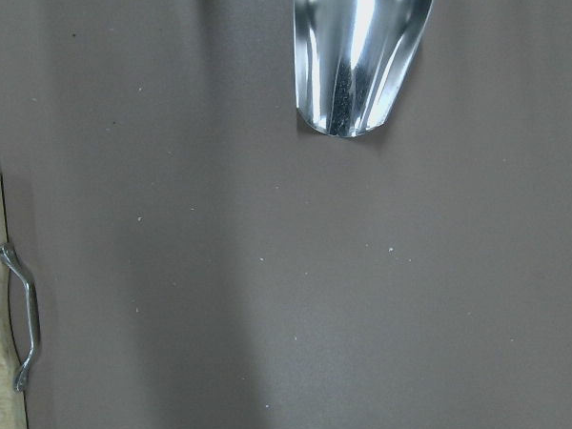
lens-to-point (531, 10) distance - 346 mm.
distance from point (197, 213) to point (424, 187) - 182 mm.
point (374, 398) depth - 354 mm.
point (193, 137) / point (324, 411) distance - 244 mm.
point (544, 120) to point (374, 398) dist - 259 mm.
